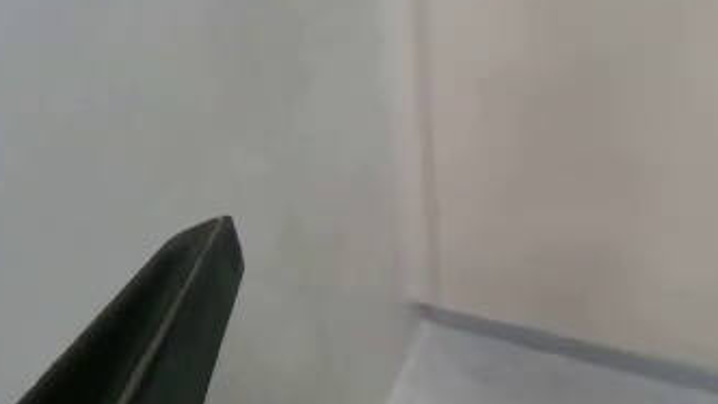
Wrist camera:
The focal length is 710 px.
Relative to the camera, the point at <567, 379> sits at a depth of 34.8 inches.
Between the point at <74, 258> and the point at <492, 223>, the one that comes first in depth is the point at <74, 258>.
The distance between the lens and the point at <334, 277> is 25.9 inches.
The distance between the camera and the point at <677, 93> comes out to 21.6 inches.
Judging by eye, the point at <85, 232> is 15.4 inches from the camera.
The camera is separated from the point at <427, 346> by 36.9 inches.
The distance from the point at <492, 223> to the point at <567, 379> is 11.3 inches.
